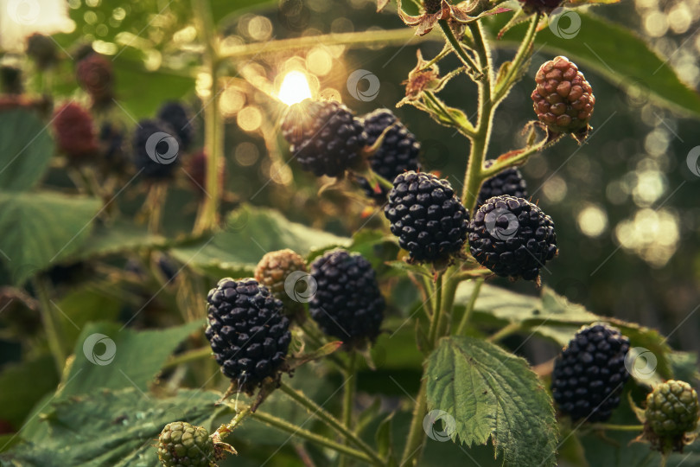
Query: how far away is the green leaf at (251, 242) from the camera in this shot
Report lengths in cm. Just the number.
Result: 34.0
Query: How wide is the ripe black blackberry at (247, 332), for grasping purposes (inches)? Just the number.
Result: 0.7
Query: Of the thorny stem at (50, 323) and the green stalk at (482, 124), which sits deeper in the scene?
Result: thorny stem
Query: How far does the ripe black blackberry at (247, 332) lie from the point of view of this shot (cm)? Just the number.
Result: 23.1
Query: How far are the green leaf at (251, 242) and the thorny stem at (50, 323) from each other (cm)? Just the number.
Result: 7.0
